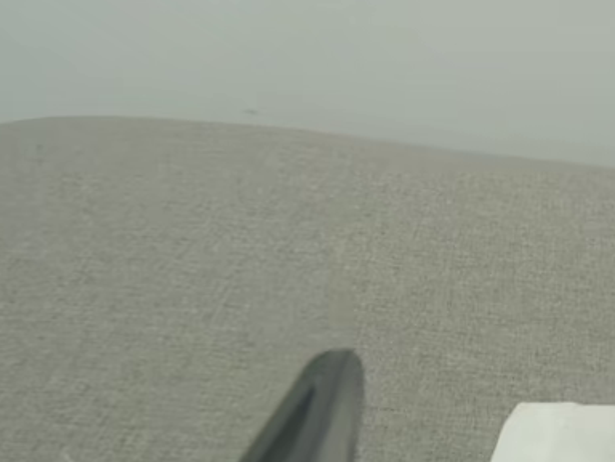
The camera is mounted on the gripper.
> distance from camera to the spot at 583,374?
10.3 in
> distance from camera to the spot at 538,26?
21.8 in
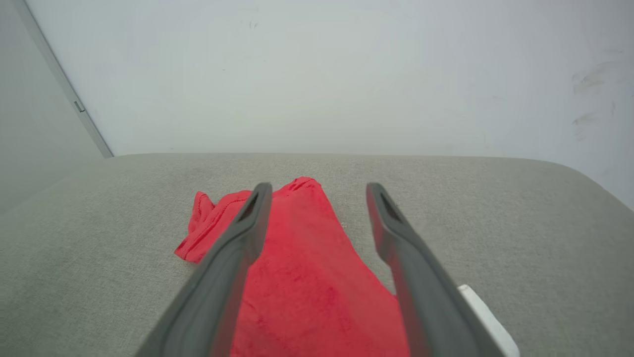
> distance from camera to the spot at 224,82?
24.9 in
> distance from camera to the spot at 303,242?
8.3 in
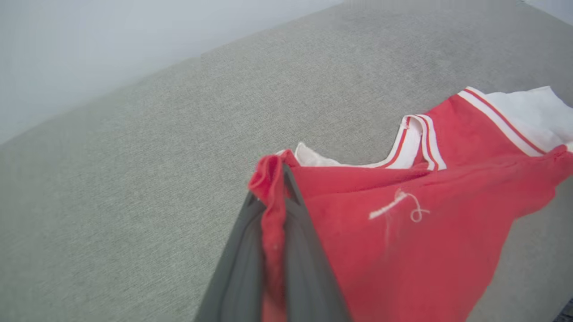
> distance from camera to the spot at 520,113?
9.4 in
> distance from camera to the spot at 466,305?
6.7 in
